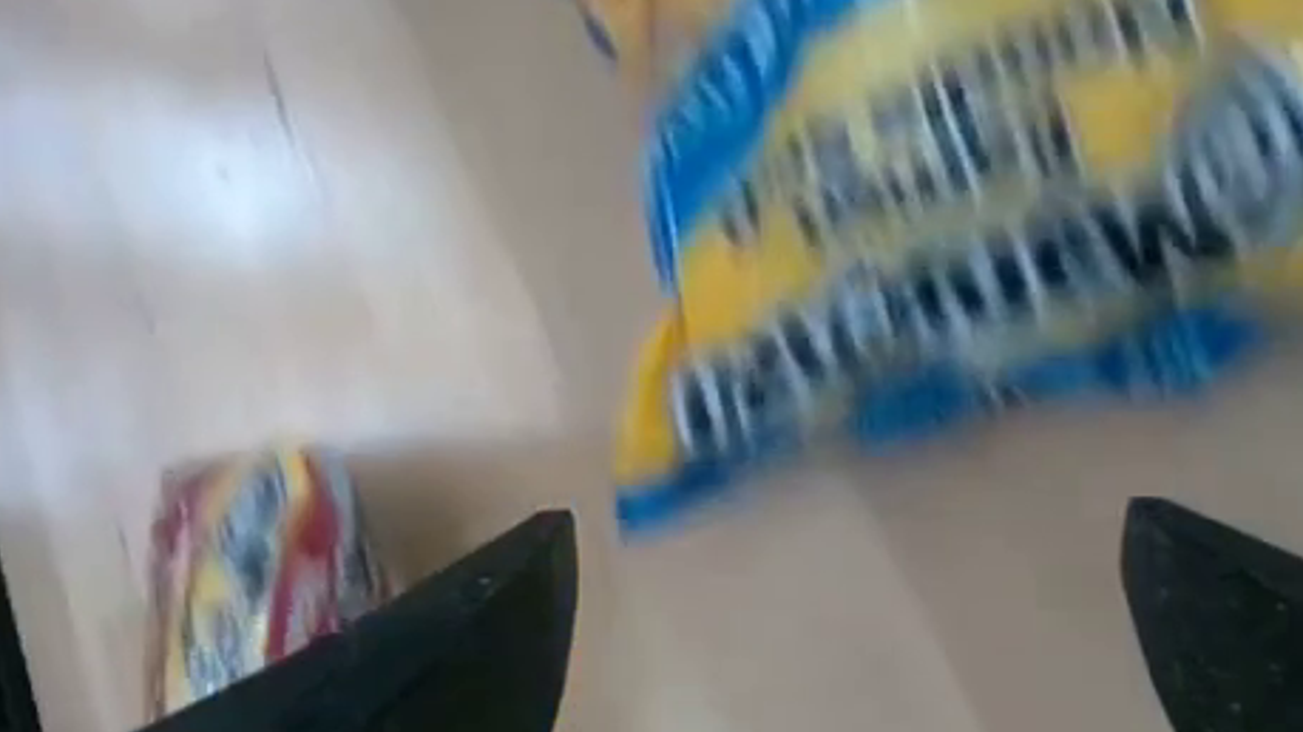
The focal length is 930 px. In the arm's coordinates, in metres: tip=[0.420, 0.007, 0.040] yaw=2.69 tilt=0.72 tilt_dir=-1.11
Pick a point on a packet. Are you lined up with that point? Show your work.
Packet: at (1077, 143)
Spot straight below the gripper: (996, 522)
Error right in the image ≈ 0.022 m
Error up in the image ≈ 0.048 m
Image right, in the arm's axes = (cos(yaw), sin(yaw)) = (cos(2.69), sin(2.69)) = (-0.900, 0.436)
Image up, in the arm's axes = (-sin(yaw), cos(yaw)) = (-0.436, -0.900)
Move = error right × image right + error up × image up = 0.022 × (-0.900, 0.436) + 0.048 × (-0.436, -0.900) = (-0.041, -0.034) m
Goal = tip + move = (0.420, 0.007) + (-0.041, -0.034) = (0.379, -0.027) m
Distance to move = √((-0.041)² + (-0.034)²) = 0.053 m
Lined up (within 0.02 m)? 0.053 ≥ 0.02, so no
